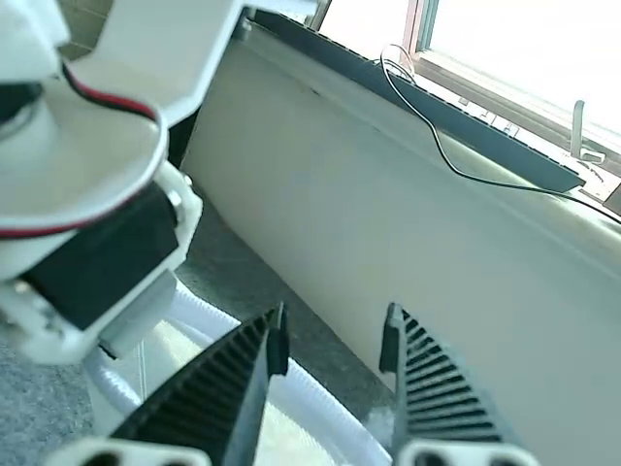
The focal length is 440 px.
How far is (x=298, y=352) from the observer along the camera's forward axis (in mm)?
483

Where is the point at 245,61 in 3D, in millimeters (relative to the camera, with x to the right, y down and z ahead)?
(-98, -221, 563)

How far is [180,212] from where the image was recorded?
0.11 m

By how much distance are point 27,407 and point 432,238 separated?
0.36m

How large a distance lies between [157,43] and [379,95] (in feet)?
1.11

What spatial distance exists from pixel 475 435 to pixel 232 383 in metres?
0.05

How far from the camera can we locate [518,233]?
0.37 m

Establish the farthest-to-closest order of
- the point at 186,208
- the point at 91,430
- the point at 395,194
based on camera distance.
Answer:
the point at 395,194 → the point at 91,430 → the point at 186,208

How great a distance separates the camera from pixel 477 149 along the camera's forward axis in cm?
37.6

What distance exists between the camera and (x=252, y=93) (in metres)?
0.56

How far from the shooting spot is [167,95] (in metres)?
0.10

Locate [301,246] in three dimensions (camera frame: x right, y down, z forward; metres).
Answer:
(-0.026, 0.016, 0.555)

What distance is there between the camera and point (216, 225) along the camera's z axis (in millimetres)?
643

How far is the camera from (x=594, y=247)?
0.33 metres

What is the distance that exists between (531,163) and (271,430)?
0.31 meters

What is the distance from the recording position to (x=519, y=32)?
70.8cm

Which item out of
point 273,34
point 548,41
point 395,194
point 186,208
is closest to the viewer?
point 186,208

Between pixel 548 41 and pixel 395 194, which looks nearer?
pixel 395 194

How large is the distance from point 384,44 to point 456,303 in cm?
56.6

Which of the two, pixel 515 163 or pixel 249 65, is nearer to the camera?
pixel 515 163

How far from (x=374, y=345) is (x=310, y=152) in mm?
235

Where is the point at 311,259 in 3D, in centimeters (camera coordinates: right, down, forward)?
(-1.3, 3.3, 54.6)
